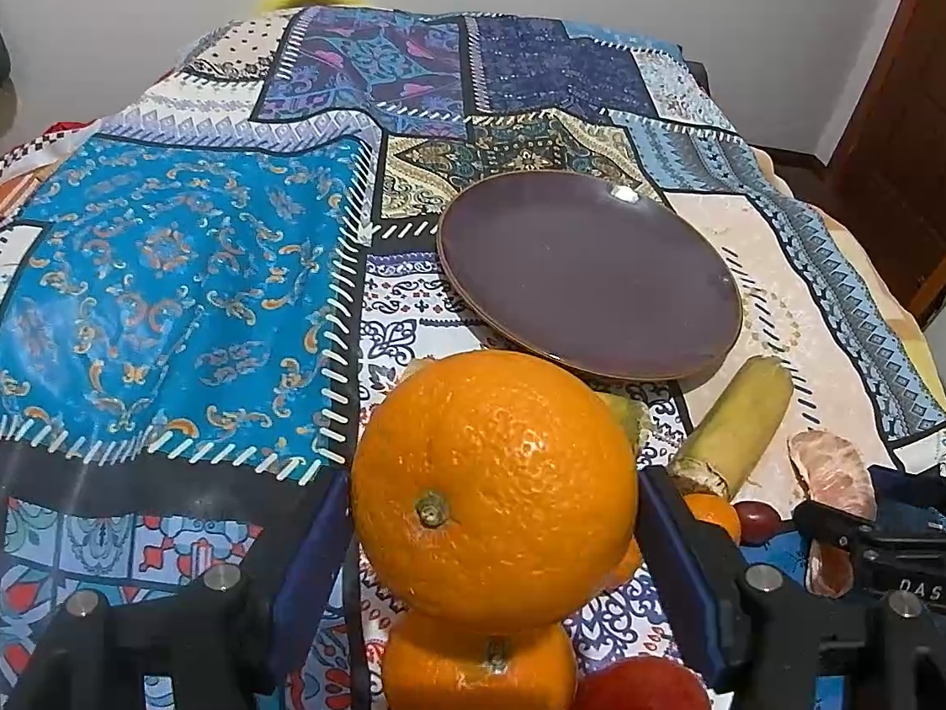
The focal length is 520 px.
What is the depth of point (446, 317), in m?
0.272
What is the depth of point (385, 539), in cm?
9.4
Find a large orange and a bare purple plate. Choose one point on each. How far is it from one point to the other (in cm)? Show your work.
Large orange: at (496, 495), depth ≈ 9.0 cm
Bare purple plate: at (571, 263), depth ≈ 32.1 cm
Difference across the image ≈ 9.0 cm
Depth difference = 32.1 − 9.0 = 23.1 cm
Total distance = √(difference across the image² + depth difference²) = √(9.0² + 23.1²) = 24.8 cm
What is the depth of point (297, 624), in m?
0.071
